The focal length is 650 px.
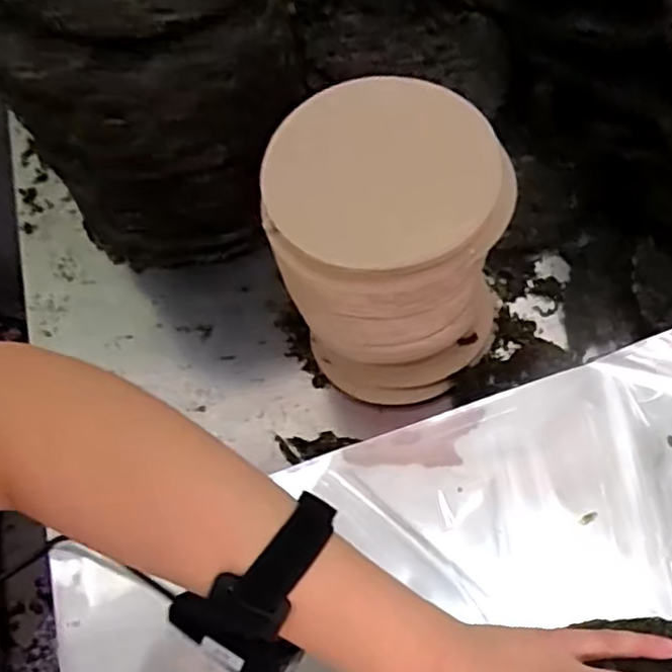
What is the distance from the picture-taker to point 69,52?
0.495 meters

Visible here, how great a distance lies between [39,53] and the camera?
49.9 cm

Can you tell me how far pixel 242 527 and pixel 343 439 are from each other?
8.46 inches

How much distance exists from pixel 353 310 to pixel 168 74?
19.0cm

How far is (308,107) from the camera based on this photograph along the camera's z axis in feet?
1.510

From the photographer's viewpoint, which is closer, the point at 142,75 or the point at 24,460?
the point at 24,460

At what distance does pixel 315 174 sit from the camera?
0.501m

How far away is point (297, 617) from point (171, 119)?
13.40 inches

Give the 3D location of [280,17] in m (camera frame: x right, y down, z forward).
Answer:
(-0.027, -0.208, 0.526)

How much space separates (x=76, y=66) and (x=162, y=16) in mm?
61

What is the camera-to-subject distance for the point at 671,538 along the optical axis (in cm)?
38.0

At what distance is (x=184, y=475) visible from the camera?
0.285 metres

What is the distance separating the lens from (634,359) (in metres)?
0.465

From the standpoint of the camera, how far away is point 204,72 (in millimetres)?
486

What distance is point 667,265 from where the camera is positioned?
49.7 centimetres

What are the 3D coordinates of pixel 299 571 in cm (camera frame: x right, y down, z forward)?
(-1.6, 11.1, 29.3)

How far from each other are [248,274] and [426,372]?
183 mm

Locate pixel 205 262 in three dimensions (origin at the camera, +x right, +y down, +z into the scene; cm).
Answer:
(-10.1, -5.1, 61.6)

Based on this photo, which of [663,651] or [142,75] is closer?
[663,651]

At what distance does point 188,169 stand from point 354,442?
22.8cm
